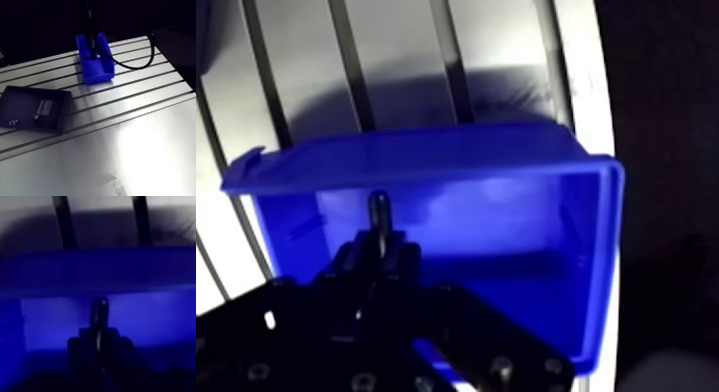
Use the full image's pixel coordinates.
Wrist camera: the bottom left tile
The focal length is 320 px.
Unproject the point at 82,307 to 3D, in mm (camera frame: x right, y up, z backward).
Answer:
(-11, -9, -220)

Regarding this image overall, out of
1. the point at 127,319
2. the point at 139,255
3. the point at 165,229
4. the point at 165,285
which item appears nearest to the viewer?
the point at 165,285

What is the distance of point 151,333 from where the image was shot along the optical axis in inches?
9.20

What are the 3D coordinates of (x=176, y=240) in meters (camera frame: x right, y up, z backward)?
(0.054, 0.036, -0.210)

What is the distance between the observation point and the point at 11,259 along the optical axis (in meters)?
0.190

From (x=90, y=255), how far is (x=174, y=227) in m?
0.064

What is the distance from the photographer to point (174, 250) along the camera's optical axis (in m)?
0.200

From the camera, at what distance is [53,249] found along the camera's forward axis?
0.670ft

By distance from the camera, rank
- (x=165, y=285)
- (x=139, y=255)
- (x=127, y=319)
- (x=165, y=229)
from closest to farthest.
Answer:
(x=165, y=285), (x=139, y=255), (x=165, y=229), (x=127, y=319)

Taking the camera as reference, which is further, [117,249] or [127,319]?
[127,319]

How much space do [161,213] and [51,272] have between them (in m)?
0.090

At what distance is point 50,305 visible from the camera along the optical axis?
21.6 cm

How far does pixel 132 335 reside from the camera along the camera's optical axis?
9.16 inches

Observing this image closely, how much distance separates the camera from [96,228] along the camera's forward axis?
0.202 m

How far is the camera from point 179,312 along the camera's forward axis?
230 mm

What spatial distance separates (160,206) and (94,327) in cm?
9.2

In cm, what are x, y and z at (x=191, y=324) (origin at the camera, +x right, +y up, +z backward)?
(7.2, -2.3, -23.5)

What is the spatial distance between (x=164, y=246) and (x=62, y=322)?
0.291 feet

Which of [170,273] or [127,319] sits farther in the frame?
[127,319]

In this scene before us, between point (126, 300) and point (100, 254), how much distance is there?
46 millimetres

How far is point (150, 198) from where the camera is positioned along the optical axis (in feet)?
0.651

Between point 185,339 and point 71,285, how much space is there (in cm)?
13.3
